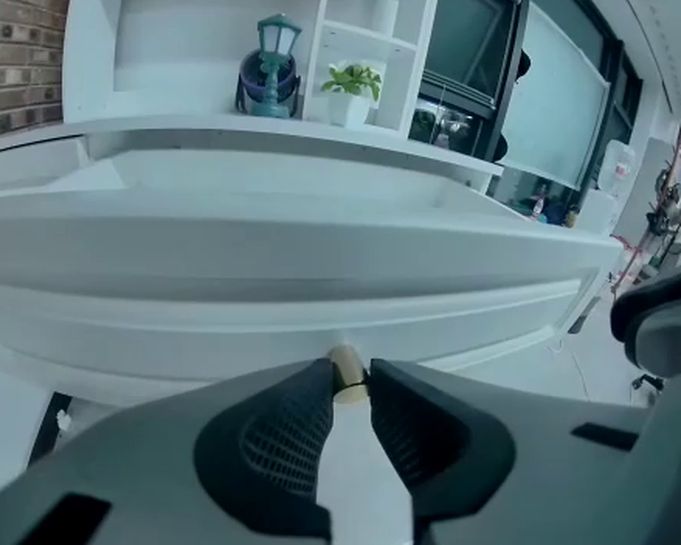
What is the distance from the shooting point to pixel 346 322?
4.50 inches

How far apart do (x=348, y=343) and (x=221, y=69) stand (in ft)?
3.09

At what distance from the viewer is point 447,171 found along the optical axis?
35.0 cm

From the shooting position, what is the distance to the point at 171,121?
192mm

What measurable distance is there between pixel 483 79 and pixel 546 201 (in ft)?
4.59

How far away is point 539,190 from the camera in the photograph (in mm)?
1686

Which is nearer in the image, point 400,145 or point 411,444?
point 411,444

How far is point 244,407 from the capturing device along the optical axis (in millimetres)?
67

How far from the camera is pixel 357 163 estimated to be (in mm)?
306

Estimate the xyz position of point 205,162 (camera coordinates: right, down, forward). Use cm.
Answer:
(-17.7, -13.9, 25.9)

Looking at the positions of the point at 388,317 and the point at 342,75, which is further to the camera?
the point at 342,75

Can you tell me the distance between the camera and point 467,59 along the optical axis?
963 millimetres

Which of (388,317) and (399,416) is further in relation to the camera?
(388,317)

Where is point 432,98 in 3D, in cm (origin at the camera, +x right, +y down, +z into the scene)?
(50.7, -94.8, 102.9)

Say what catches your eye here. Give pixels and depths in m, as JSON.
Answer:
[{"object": "small tan knob", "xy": [348, 364], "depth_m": 0.110}]

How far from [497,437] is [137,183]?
0.41m

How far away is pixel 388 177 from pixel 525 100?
1745 millimetres

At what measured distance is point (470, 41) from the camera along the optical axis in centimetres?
88.6
